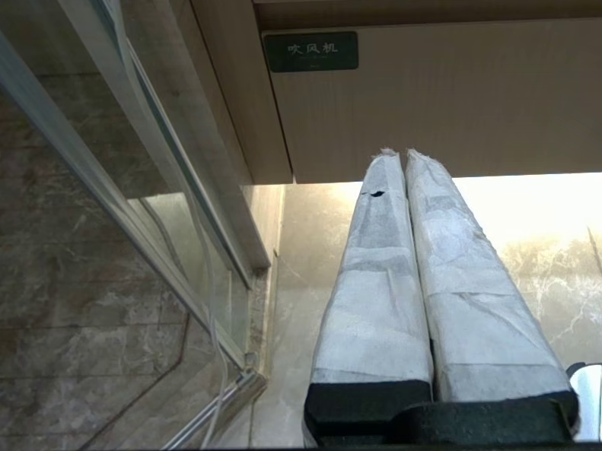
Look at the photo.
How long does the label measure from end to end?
The span of the label along its longest direction is 4.1 inches.
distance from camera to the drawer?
The depth of the drawer is 24.2 inches.
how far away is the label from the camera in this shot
The label appears at a camera distance of 21.7 inches.
